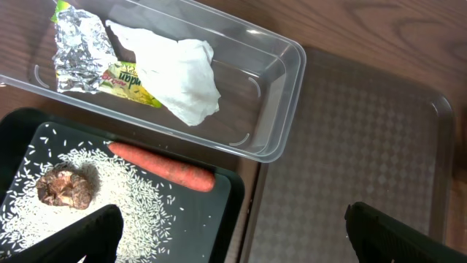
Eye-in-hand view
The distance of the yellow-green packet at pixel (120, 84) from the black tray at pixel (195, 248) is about 22.5 centimetres.
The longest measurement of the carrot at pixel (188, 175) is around 13.3 centimetres.
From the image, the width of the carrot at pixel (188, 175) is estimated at 2.2 centimetres.
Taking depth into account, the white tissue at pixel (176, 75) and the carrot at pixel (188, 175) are 12.3 centimetres apart.
